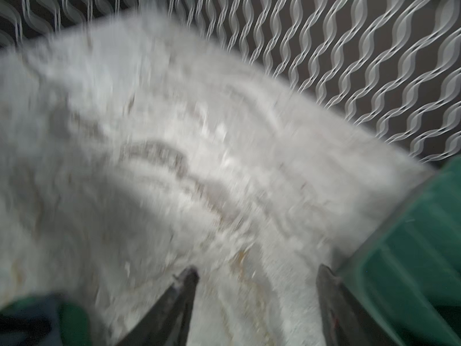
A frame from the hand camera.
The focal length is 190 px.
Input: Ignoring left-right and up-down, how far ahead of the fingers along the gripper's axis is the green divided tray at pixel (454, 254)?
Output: The approach depth from the fingertips to the green divided tray at pixel (454, 254) is about 0.121 meters.
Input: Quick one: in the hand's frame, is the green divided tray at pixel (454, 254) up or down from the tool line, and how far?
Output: For the arm to point straight at the green divided tray at pixel (454, 254), its up/down shift in the gripper's frame is 0.128 meters down.
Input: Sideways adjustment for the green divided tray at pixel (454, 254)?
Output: The left-right offset of the green divided tray at pixel (454, 254) with respect to the end effector is 0.271 meters right.
